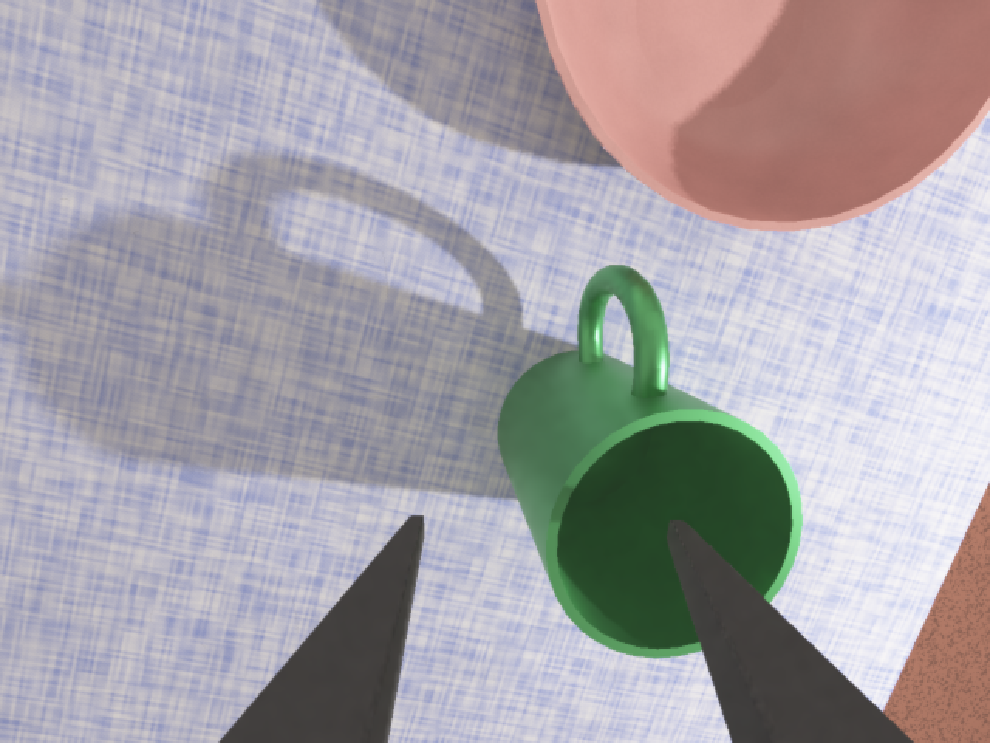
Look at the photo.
<question>How far is the spot at (703, 157) in front of your fingers, counting only the gripper's forward direction? Roughly is fine.</question>
<answer>13 cm</answer>
<question>Find the left/right offset of the mug relative to the tips of the gripper. Roughly is fine.</question>
<answer>right by 5 cm</answer>
<question>need to line up on the spot at (115, 671), how much each way
Roughly is fine.</question>
<answer>left by 18 cm / down by 13 cm</answer>
<question>Guess how far the mug is from the lens. Roughly is fine.</question>
<answer>24 cm</answer>
<question>Is the spot at (3, 477) sitting left or right of the fingertips?</question>
<answer>left</answer>
<question>How far to go forward till I'm level with the spot at (3, 477)? Roughly is fine.</question>
<answer>6 cm</answer>
<question>how far ahead along the gripper direction is the spot at (115, 671)
Roughly is fine.</question>
<answer>5 cm</answer>
